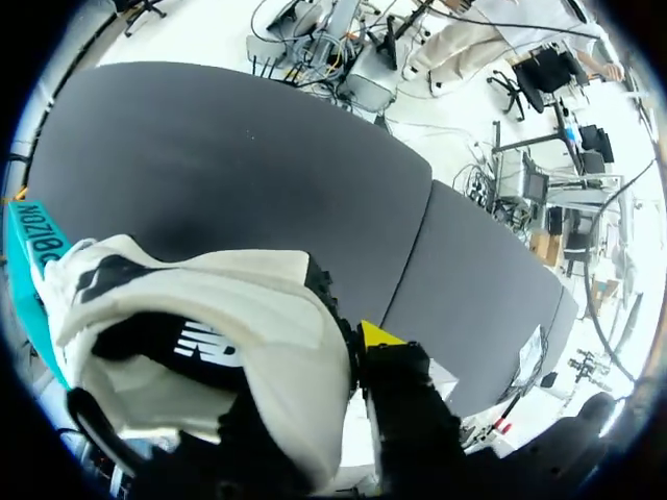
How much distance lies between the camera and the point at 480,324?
1.520 ft

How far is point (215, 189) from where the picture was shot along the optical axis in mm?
278

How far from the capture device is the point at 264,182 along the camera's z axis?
0.297m

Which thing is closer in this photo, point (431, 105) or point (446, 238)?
point (446, 238)

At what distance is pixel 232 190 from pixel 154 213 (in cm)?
14.2

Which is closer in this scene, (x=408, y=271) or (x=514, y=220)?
(x=408, y=271)

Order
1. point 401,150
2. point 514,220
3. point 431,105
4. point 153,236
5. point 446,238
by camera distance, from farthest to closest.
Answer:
1. point 514,220
2. point 431,105
3. point 446,238
4. point 401,150
5. point 153,236

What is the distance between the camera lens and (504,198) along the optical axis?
1.252 meters

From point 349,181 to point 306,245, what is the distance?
0.387 feet

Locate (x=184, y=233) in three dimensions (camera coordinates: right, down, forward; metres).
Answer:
(-0.229, -0.017, 0.271)

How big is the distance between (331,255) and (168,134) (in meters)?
0.343

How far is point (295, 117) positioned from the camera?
298 mm

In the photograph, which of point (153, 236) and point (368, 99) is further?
point (368, 99)

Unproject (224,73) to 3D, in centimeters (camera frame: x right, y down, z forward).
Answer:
(-19.6, -29.7, 25.3)

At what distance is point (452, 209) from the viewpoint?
393 millimetres

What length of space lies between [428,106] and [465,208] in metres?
1.250

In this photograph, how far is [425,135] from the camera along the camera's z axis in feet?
4.013

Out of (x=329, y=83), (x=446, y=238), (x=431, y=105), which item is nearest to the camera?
(x=446, y=238)

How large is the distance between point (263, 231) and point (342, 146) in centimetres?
17.9

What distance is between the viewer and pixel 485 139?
4.518 feet

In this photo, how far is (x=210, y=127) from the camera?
0.263 metres

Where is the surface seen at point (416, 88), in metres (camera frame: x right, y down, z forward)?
(0.545, -1.095, 1.170)

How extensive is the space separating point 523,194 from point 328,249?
1567mm
